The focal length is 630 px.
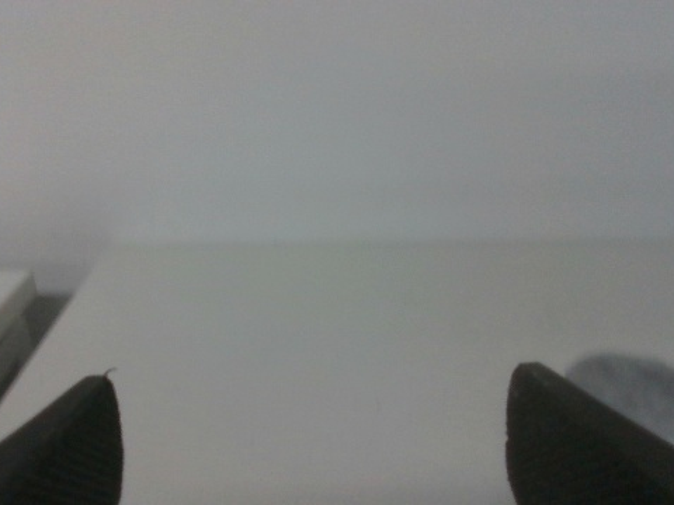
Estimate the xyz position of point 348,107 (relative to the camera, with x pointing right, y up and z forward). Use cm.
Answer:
(1.1, 13.5, 59.2)

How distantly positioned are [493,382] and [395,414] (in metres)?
0.076

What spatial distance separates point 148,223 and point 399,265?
0.850 feet

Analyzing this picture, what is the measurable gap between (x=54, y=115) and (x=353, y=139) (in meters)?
0.284

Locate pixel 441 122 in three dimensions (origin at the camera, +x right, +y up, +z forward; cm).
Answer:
(9.7, 12.1, 60.2)

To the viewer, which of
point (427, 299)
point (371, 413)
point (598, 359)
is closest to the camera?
point (371, 413)

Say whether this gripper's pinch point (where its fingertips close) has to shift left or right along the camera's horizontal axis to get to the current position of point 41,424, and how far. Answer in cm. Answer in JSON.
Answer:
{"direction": "left", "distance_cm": 4.1}

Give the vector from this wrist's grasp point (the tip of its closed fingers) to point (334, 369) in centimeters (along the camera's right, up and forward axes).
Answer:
(0.2, -5.4, 33.1)

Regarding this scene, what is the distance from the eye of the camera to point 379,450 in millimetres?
380

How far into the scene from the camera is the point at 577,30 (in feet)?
1.865

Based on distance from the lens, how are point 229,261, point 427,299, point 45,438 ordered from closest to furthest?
point 45,438, point 427,299, point 229,261

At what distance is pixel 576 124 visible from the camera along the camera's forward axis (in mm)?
608

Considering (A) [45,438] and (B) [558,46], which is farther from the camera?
(B) [558,46]

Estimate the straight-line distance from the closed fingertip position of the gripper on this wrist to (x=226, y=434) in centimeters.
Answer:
29.2

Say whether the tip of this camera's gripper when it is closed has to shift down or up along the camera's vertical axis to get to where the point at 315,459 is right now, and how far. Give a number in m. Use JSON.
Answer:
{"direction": "down", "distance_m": 0.092}

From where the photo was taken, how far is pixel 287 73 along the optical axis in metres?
0.576

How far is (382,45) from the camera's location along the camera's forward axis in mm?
568

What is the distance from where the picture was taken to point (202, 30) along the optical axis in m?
0.559

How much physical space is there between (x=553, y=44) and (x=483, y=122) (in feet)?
0.286

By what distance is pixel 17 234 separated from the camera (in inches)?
25.39

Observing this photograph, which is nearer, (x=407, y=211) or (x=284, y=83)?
(x=284, y=83)

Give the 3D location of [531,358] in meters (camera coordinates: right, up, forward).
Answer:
(0.138, -0.076, 0.463)

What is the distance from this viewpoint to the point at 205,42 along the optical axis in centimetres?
56.3

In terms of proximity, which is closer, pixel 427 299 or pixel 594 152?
pixel 427 299

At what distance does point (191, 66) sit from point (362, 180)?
0.193 metres

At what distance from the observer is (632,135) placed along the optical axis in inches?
24.20
